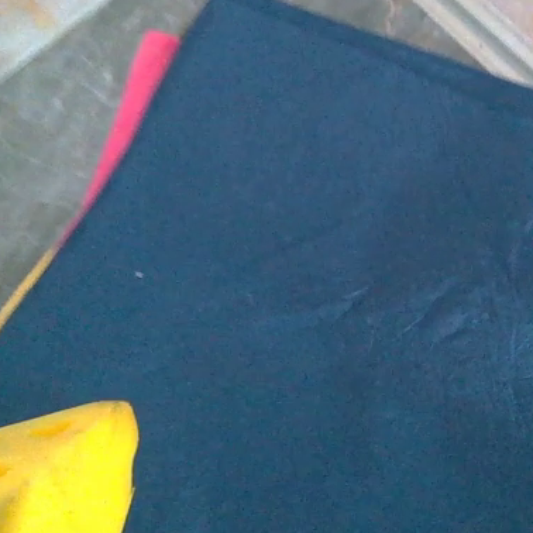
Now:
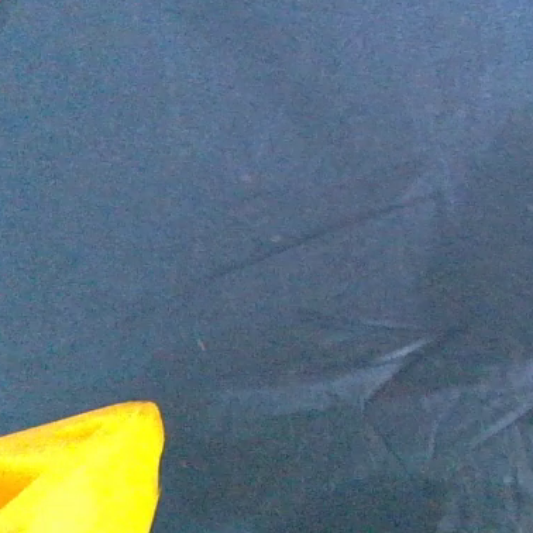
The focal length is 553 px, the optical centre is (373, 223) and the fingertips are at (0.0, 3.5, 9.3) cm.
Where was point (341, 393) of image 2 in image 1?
[322, 316]
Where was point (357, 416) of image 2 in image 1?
[332, 327]
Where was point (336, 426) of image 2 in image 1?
[320, 334]
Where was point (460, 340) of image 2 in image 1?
[385, 285]
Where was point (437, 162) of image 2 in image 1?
[372, 195]
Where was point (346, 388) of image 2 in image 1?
[325, 313]
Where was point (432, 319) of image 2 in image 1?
[370, 275]
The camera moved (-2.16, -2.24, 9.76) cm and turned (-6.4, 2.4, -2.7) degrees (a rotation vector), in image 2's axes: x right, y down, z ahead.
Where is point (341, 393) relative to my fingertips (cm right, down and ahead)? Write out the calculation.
Same point in image 1: (322, 316)
Lens distortion: small
With the camera's turn undone = (322, 316) rotated by (6.4, -2.4, 2.7) degrees = (296, 251)
Shift in y = 251 - 393 = -142 px
Pixels from centre = 251 - 223 = 28 px
Depth = (focal length · move down - pixels from centre · move ahead) / shift = (553 · (-2.24) - 28 · 9.76) / (-142) = (-1238.72 - 273.28) / (-142) = -1512 / (-142) = 10.6 cm
Right of the camera = (x - centre x) · depth / focal length = (341 - 373) · 10.6 / 553 = -0.6 cm
Down from the camera = (y - centre y) · depth / focal length = (393 - 223) · 10.6 / 553 = 3.3 cm
Offset = (right, down, depth) - fingertips = (-0.6, 3.3, 10.6) - (0.0, 3.5, 9.3) = (-0.6, -0.2, 1.3) cm
Would the fingertips close on that exact spot? maybe
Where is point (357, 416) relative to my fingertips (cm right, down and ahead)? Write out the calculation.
Same point in image 1: (332, 327)
Lens distortion: small
With the camera's turn undone = (332, 327) rotated by (6.4, -2.4, 2.7) degrees = (306, 262)
Shift in y = 262 - 416 = -154 px
Pixels from centre = 262 - 223 = 39 px
Depth = (focal length · move down - pixels from centre · move ahead) / shift = (553 · (-2.24) - 39 · 9.76) / (-154) = (-1238.72 - 380.64) / (-154) = -1619.36 / (-154) = 10.5 cm
Right of the camera = (x - centre x) · depth / focal length = (357 - 373) · 10.5 / 553 = -0.3 cm
Down from the camera = (y - centre y) · depth / focal length = (416 - 223) · 10.5 / 553 = 3.7 cm
Offset = (right, down, depth) - fingertips = (-0.3, 3.7, 10.5) - (0.0, 3.5, 9.3) = (-0.3, 0.2, 1.2) cm
Would the fingertips close on that exact spot? maybe
